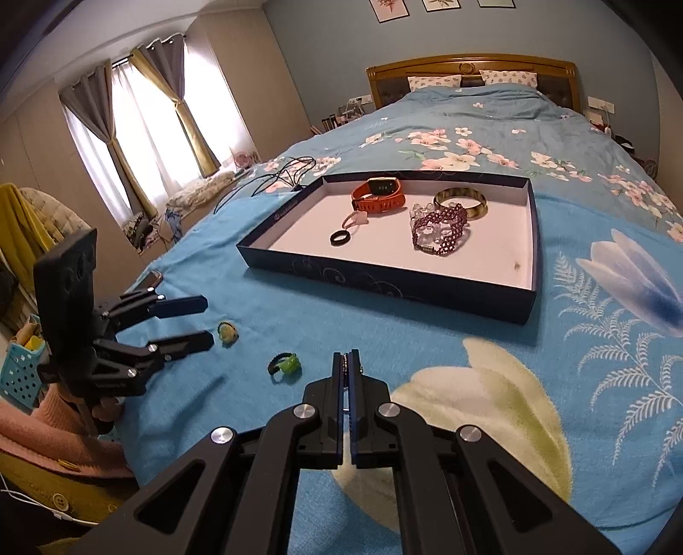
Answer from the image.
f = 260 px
The surface at (296, 223) — depth?
A: 350 millimetres
B: 209 millimetres
A
I want to know how far the surface at (275, 367) is from the camera.
A: 52 millimetres
B: 98 millimetres
C: 183 millimetres
C
From the camera, how far is the surface at (455, 320)?
A: 169 millimetres
B: 80 millimetres
A
Distance from camera: which is greater, the surface at (225, 279) or the surface at (401, 84)?
A: the surface at (225, 279)
B: the surface at (401, 84)
B
Find the distance between the surface at (319, 138) and the camera.
A: 1241 millimetres
B: 702 millimetres
A
What is the Euclidean distance between the surface at (225, 279) and the surface at (319, 138)?
A: 583 millimetres
B: 1257 millimetres
B
